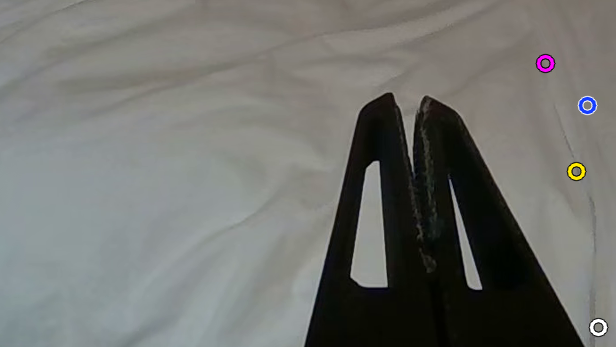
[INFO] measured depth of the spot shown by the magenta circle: 40 centimetres.
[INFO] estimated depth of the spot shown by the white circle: 31 centimetres.
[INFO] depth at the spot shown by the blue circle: 37 centimetres.
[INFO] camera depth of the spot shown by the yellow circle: 35 centimetres.
